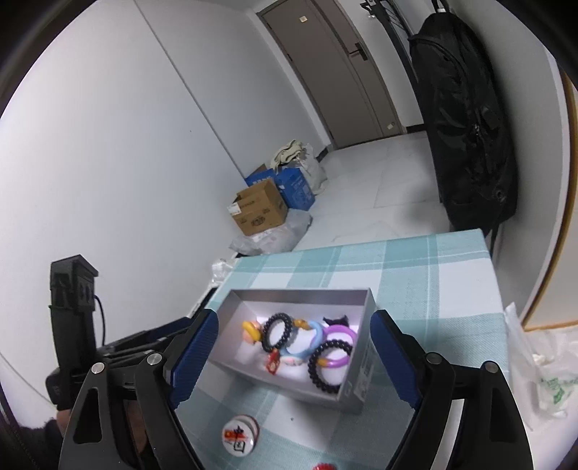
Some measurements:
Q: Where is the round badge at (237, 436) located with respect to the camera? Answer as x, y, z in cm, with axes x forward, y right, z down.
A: (15.9, -5.8, 18.5)
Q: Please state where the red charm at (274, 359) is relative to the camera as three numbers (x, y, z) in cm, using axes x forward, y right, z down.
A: (22.0, -2.4, 11.8)
